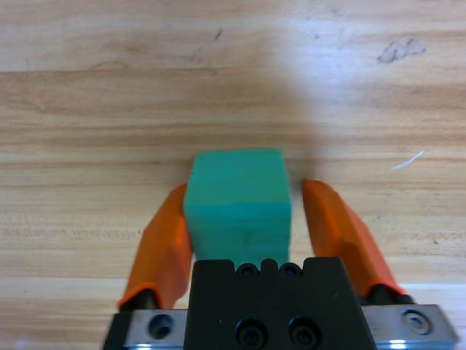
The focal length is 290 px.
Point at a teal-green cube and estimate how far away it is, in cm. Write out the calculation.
Position in the image: (237, 205)
Edge pixels: (184, 210), (290, 206)
Size in pixels = √((290 − 184)² + (210 − 206)²) = 106 px
Actual size ≈ 3.9 cm
Distance from the camera = focal length × actual size ÷ size in pixels = 290 × 3.9 ÷ 106 = 10.7 cm
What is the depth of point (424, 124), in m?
0.13
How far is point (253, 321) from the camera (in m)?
0.06
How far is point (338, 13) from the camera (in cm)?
10.4
